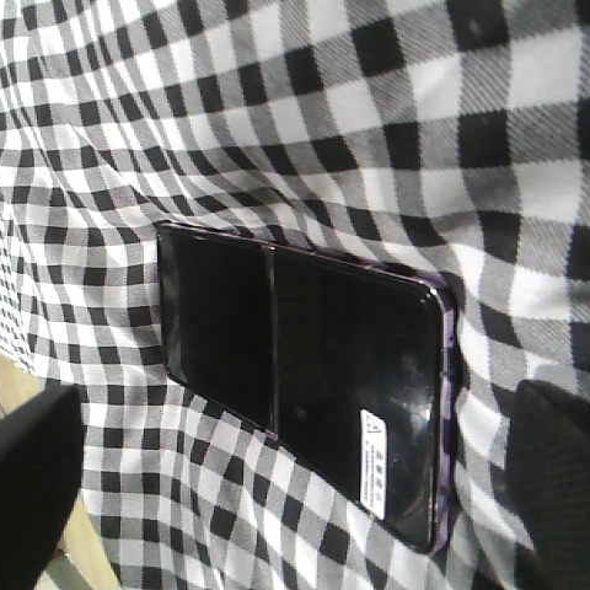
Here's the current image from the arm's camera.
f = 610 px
lateral move to align with the phone at (299, 381) (m) = left by 0.001
forward gap from the gripper tips along the tool axis to the phone at (299, 381) (m) = 0.075
